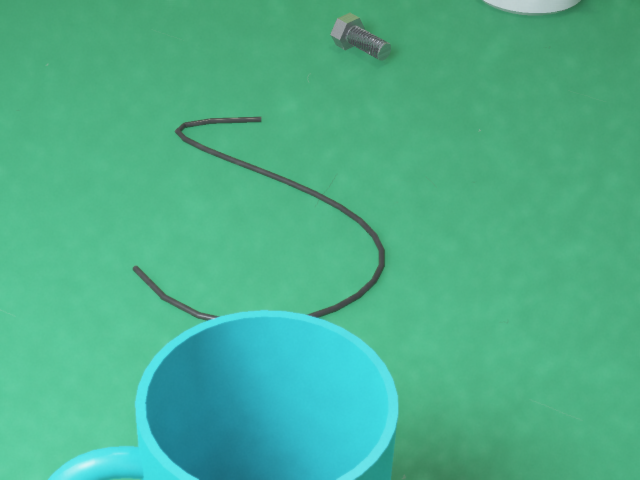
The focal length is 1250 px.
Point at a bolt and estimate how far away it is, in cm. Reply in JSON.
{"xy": [358, 37], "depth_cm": 75.0}
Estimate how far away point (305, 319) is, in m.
0.42
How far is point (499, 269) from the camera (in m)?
0.61
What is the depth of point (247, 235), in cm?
62.1
